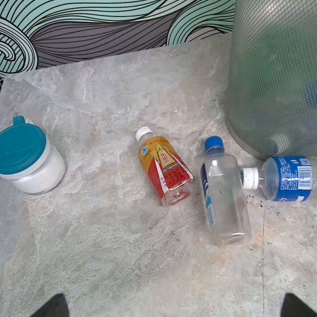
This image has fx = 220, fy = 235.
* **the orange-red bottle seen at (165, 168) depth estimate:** 32.3 centimeters
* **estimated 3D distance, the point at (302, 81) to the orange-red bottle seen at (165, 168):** 19.7 centimeters
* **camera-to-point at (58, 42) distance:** 57.3 centimeters
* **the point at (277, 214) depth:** 32.2 centimeters
